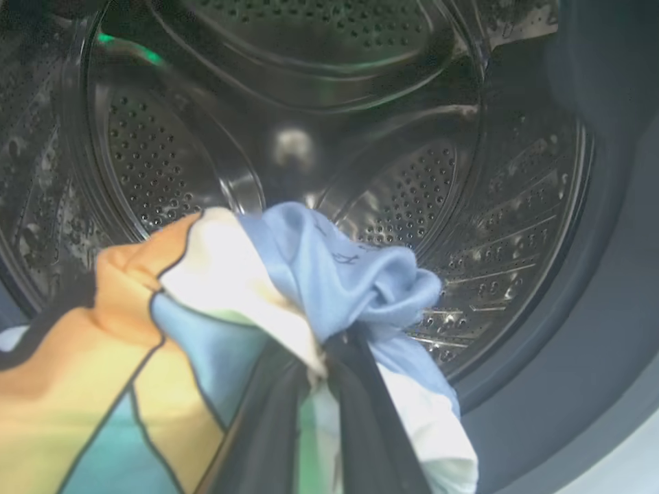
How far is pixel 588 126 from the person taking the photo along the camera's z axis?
0.501 ft

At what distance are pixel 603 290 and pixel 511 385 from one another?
0.07 metres

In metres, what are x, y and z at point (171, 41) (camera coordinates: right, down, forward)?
(-0.174, -0.227, 0.375)

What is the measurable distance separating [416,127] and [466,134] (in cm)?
6.9

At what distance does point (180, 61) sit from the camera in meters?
0.38

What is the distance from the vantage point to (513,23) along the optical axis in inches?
13.60

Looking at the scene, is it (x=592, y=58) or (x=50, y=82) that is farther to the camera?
(x=50, y=82)

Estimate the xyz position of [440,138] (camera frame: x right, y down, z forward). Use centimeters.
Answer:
(14.4, -14.1, 44.8)

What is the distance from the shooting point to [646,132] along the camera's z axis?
0.425 feet

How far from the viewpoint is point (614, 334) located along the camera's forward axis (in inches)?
5.79

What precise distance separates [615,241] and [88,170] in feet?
1.63

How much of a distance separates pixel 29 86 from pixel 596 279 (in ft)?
1.52

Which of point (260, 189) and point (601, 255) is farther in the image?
point (260, 189)

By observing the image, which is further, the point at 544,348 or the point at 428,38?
the point at 428,38

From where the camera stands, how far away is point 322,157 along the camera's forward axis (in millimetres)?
430

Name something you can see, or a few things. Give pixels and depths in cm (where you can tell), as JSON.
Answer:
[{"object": "clothes", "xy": [328, 274]}, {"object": "grey rubber ring", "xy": [629, 274]}, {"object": "steel drum", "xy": [368, 206], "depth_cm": 47.2}]

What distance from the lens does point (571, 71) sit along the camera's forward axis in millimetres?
144

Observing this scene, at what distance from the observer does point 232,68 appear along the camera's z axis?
1.276ft
